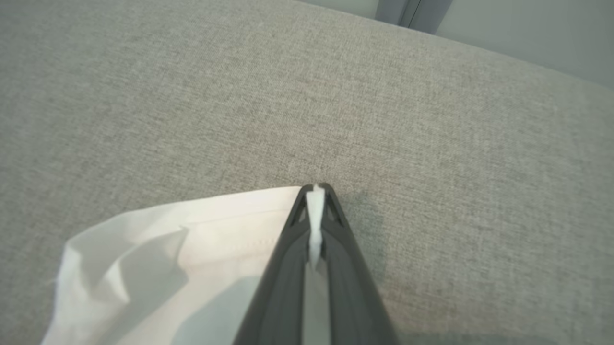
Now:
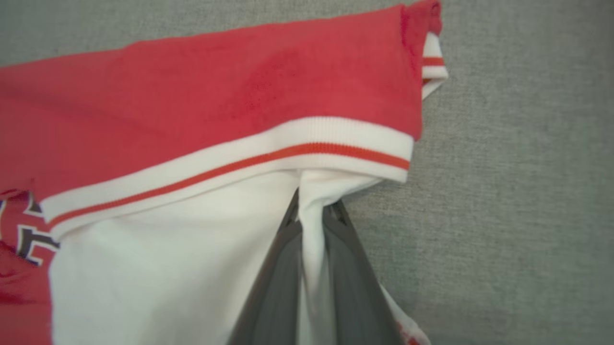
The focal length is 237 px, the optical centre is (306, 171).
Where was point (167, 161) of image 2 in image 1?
out of view
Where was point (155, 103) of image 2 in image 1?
out of view
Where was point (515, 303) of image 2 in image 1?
out of view
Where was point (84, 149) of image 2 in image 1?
out of view
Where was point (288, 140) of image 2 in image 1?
out of view
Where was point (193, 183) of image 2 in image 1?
out of view
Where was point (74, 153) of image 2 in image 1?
out of view
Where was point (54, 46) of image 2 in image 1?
out of view
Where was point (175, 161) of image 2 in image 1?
out of view
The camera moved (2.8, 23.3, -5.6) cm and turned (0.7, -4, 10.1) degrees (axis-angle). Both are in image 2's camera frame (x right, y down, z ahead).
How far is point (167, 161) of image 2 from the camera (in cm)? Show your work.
Match in image 1: out of view, so can't triangulate
Depth by eye ≈ 10.5 cm
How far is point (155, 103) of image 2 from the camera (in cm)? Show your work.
Match in image 1: out of view, so can't triangulate
Depth by eye ≈ 11.1 cm
